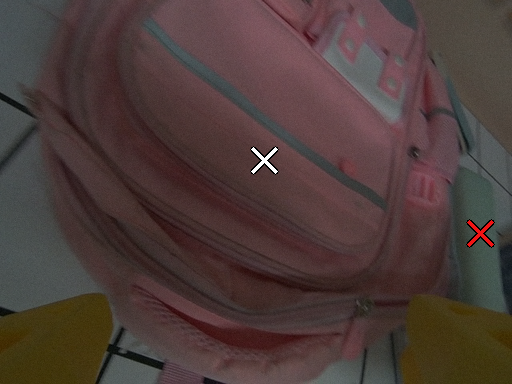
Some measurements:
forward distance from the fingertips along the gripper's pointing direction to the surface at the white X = 11.4 cm
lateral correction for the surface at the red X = right
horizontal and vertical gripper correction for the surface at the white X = right 0.4 cm; up 0.4 cm
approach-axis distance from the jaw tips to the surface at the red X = 22.2 cm
